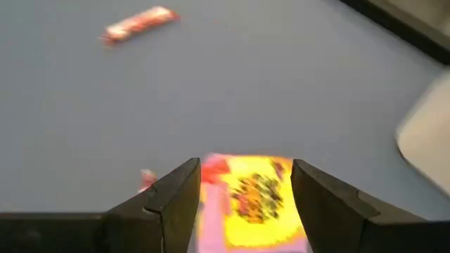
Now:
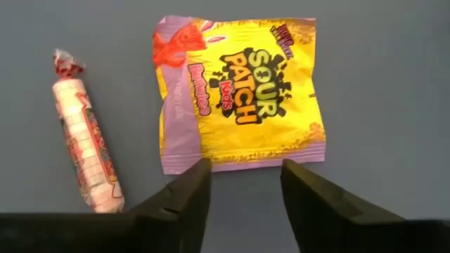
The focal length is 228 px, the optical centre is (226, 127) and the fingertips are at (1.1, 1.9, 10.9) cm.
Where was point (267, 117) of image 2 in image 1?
[267, 219]
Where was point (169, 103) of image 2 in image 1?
[208, 208]
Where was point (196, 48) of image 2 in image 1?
[225, 173]
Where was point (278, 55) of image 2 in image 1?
[275, 180]
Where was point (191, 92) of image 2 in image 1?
[221, 201]
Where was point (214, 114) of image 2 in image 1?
[234, 215]
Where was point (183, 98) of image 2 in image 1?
[216, 205]
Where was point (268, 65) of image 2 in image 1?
[269, 186]
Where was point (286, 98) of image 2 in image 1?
[280, 208]
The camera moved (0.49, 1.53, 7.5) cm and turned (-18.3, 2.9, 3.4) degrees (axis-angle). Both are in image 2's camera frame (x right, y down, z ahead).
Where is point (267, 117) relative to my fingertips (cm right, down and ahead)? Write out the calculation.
Same point in image 1: (267, 219)
Lens distortion: small, but there's too little parallax to triangulate reliably
Depth by eye: about 10.8 cm
Right of the camera = (x - centre x) * depth / focal length = (267 - 226) * 10.8 / 228 = 1.9 cm
Down from the camera = (y - centre y) * depth / focal length = (117 - 127) * 10.8 / 228 = -0.5 cm
Offset = (right, down, depth) - fingertips = (1.9, -0.5, 10.8) - (1.1, 1.9, 10.9) = (0.8, -2.4, -0.1) cm
Would closing now pinch that exact spot? no
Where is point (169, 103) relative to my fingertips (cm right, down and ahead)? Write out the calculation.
Same point in image 1: (208, 208)
Lens distortion: small
Corrected for the turn = (208, 208) rotated by (18.3, -2.9, -3.4) degrees = (200, 133)
Shift in x = 200 - 169 = 31 px
Pixels from centre = 200 - 226 = -26 px
Depth = (focal length * move right - pixels from centre * move ahead) / shift = (228 * 0.49 - (-26) * 7.5) / 31 = (111.72 - (-195)) / 31 = 306.72 / 31 = 9.9 cm
Right of the camera = (x - centre x) * depth / focal length = (169 - 226) * 9.9 / 228 = -2.5 cm
Down from the camera = (y - centre y) * depth / focal length = (103 - 127) * 9.9 / 228 = -1.0 cm
Offset = (right, down, depth) - fingertips = (-2.5, -1.0, 9.9) - (1.1, 1.9, 10.9) = (-3.6, -2.9, -1.0) cm
Would closing now pinch that exact spot? no
